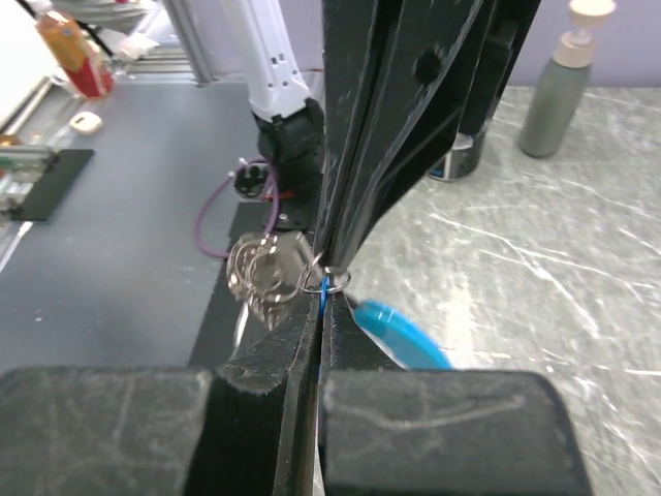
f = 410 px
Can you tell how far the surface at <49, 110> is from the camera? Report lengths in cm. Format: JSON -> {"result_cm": 82.7}
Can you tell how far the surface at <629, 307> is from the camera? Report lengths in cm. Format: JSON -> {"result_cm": 47.2}
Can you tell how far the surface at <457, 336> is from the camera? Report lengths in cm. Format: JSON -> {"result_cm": 47.3}
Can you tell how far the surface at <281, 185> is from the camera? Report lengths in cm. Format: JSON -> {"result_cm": 60.8}
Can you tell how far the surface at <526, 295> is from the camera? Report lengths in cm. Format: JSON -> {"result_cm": 49.3}
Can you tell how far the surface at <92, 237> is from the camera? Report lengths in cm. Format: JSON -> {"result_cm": 61.4}
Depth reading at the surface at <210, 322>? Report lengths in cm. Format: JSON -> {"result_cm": 51.1}
